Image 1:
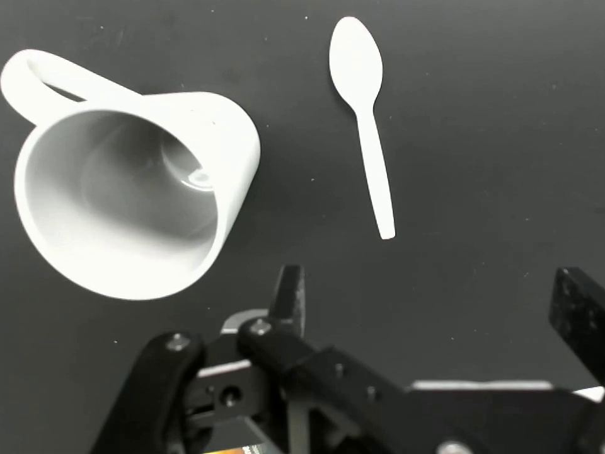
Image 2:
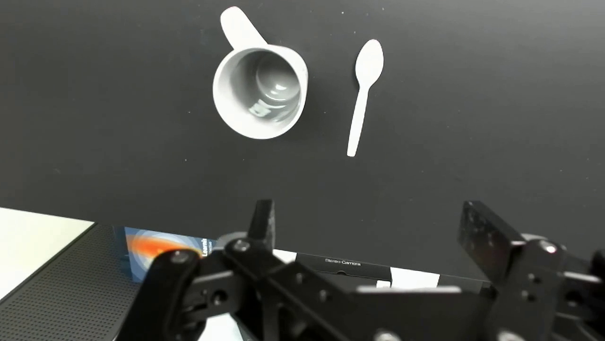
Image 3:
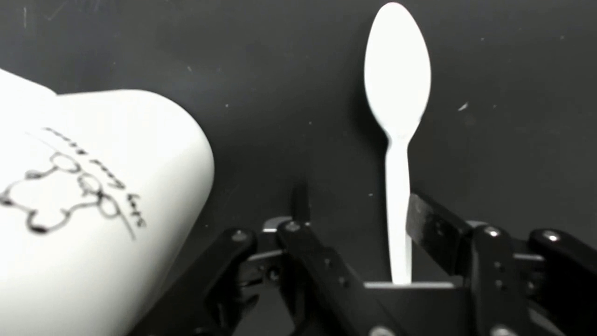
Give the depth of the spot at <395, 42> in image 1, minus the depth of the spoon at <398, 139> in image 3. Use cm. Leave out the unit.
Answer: 12.9
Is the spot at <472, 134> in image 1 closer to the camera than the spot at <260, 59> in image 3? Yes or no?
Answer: No
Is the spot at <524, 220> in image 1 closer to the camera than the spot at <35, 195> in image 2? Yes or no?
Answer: Yes
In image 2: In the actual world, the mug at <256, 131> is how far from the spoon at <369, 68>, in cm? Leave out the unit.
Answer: 17.3
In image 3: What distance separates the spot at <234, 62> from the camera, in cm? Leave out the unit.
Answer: 14.8
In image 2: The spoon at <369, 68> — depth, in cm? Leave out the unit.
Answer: 41.8
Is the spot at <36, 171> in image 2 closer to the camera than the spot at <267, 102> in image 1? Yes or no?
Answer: No
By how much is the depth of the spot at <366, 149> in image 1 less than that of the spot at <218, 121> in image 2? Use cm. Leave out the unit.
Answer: 15.9
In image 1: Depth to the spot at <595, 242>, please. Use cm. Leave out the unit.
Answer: 31.7
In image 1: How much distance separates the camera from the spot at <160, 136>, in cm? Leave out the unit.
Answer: 30.6
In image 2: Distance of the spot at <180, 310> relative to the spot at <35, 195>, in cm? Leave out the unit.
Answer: 59.1
